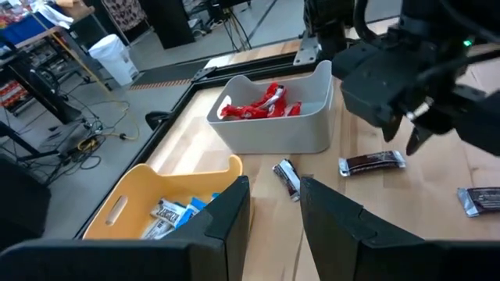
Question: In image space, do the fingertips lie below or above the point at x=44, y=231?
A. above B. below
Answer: A

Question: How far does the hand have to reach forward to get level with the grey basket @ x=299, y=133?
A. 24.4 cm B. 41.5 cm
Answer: A

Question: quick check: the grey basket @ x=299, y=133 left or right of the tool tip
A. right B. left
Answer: A

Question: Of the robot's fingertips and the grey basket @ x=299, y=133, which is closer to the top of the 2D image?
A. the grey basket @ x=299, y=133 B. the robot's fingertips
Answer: A

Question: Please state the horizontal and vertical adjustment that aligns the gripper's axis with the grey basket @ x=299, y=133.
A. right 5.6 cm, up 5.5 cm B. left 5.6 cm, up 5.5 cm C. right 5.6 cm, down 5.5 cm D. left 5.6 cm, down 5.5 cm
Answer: C

